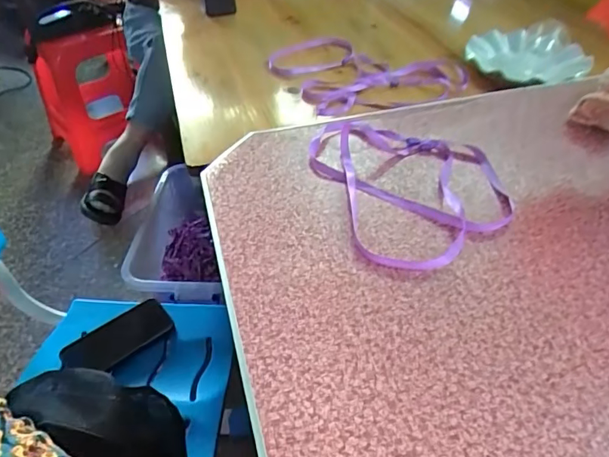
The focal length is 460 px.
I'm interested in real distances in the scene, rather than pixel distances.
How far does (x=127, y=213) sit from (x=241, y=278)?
4.296 ft

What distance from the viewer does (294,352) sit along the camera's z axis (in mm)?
332

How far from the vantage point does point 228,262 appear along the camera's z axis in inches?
15.75

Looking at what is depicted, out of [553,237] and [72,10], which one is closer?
[553,237]

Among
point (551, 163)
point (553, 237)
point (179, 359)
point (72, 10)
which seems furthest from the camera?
point (72, 10)

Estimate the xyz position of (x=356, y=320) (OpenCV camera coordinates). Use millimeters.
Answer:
(40, 70, 350)

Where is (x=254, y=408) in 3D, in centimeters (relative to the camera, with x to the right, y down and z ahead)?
(-3.3, 11.9, 30.4)

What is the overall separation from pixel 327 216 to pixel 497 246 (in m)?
0.153

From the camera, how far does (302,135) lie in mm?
522

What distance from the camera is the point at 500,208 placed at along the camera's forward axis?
43.5cm

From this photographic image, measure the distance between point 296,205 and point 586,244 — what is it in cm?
26.0

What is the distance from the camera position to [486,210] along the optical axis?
0.431 meters

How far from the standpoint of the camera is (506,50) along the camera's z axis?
2.325 feet

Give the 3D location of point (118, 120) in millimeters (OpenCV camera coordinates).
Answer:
(-615, -357, 1528)

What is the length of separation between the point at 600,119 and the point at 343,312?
0.398 m

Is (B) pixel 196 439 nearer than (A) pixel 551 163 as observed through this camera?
No

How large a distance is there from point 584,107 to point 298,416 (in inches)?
18.73

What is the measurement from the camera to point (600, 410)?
0.298 m

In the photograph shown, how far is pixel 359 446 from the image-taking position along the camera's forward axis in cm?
28.5

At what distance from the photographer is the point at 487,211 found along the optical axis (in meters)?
0.430

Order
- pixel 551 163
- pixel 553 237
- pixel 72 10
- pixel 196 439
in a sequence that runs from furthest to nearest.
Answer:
pixel 72 10
pixel 196 439
pixel 551 163
pixel 553 237

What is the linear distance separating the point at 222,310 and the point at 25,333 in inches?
31.96
